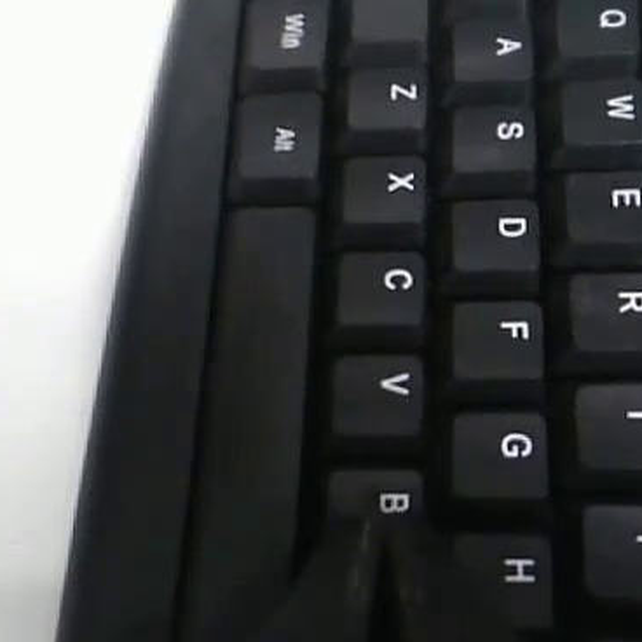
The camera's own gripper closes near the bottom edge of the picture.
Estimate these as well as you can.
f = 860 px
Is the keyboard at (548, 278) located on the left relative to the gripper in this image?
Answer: no
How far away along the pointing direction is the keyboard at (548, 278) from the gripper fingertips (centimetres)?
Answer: Approximately 4 centimetres.
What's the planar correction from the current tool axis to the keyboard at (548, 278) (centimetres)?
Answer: 3 centimetres right, 4 centimetres up.
